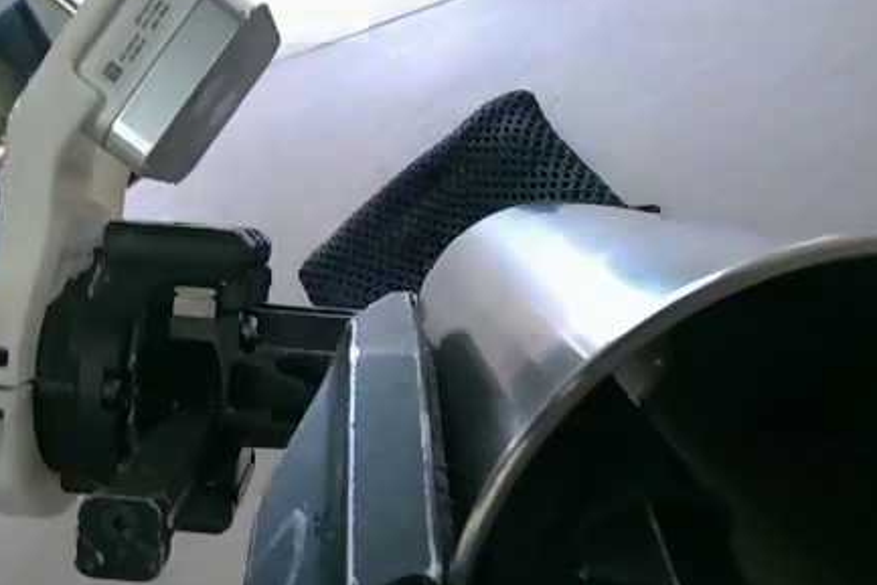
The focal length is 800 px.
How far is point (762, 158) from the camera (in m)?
0.205
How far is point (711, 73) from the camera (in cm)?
23.3
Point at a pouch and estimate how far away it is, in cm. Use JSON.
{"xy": [460, 189], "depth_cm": 27.1}
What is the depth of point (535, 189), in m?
0.251
